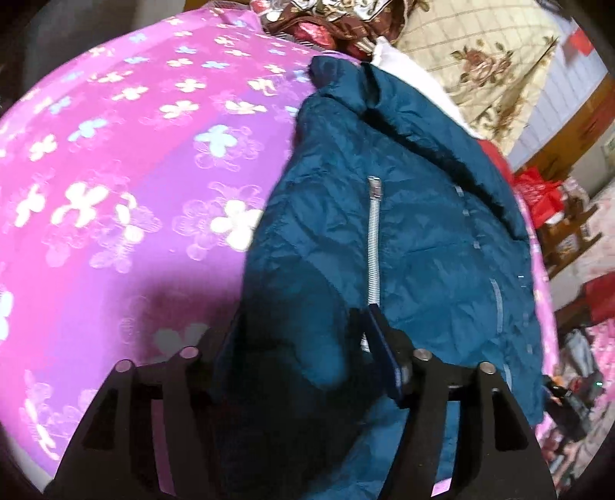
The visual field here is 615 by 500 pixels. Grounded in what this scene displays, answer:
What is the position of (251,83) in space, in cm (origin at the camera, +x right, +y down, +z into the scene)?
(-7.1, -22.8, 25.5)

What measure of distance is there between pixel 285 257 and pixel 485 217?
34.9cm

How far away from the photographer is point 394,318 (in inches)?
5.59

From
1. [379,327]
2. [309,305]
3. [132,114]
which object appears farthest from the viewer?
[132,114]

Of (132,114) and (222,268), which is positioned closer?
(222,268)

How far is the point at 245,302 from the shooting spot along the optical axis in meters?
0.114

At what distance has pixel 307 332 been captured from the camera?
10.7cm

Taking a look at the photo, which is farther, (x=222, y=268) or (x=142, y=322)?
(x=222, y=268)

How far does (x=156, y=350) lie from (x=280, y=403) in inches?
2.78

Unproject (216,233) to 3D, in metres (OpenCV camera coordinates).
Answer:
(-0.057, -0.012, 0.145)

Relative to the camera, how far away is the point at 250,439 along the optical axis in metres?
0.075

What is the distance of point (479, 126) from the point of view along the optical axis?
0.736m

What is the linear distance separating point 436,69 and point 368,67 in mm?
787

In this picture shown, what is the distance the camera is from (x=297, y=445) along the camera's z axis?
0.254 ft

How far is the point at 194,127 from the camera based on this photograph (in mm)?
180

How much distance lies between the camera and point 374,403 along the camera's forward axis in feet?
0.345

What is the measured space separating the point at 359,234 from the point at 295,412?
123 mm

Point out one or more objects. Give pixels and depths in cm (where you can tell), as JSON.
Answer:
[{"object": "teal quilted jacket", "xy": [404, 239], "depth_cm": 18.1}, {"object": "cream floral quilt", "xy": [496, 69]}, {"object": "pink flowered bedspread", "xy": [127, 185], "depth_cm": 13.2}, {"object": "white cloth", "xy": [408, 65], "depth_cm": 53.8}]
